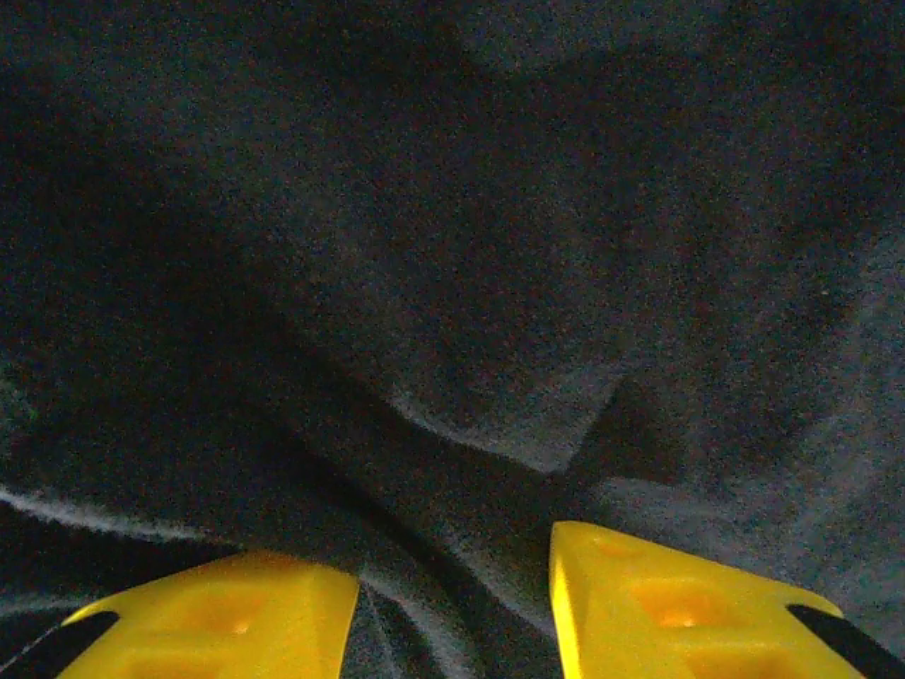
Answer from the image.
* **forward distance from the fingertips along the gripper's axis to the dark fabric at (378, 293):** 1.2 centimeters
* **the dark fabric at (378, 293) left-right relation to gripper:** left
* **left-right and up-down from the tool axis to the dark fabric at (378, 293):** left by 1.1 centimeters, up by 4.1 centimeters
